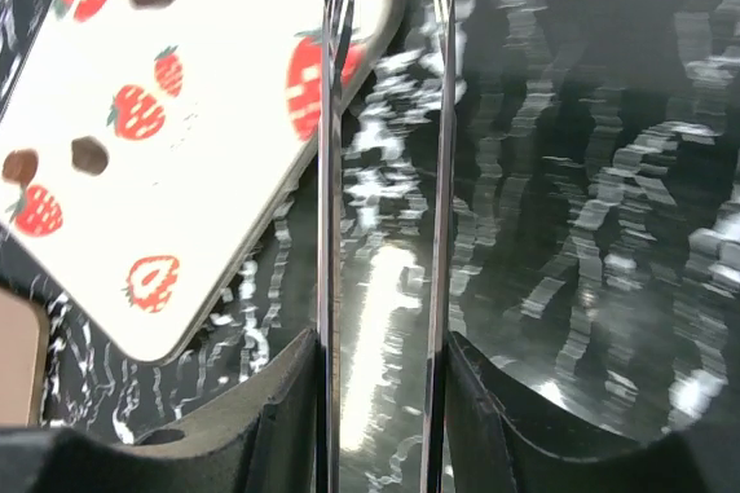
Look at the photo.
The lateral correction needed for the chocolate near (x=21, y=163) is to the left.
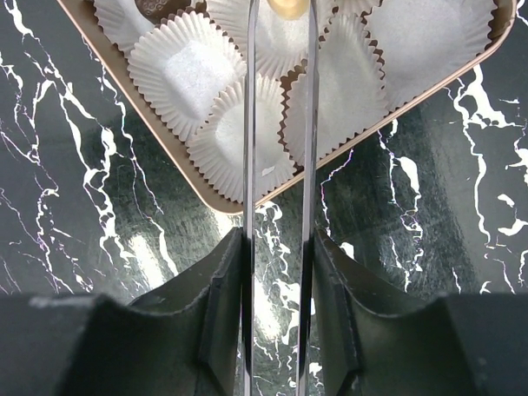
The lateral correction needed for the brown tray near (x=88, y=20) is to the left.
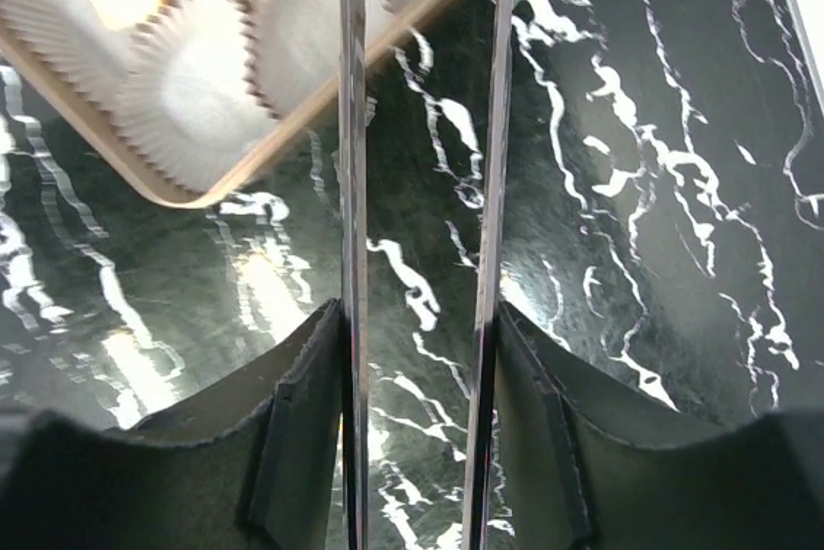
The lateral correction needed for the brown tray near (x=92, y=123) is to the left.
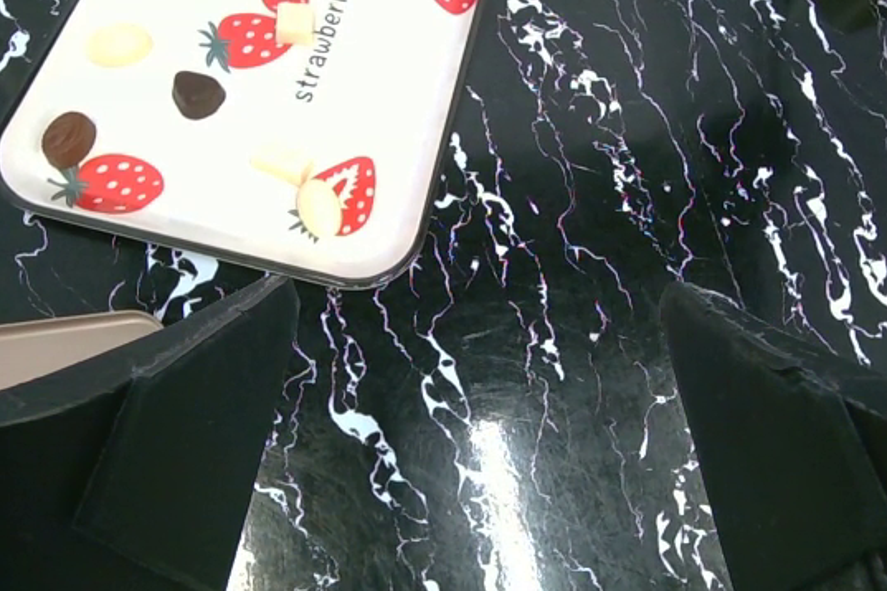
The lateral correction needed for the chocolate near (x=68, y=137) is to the left.
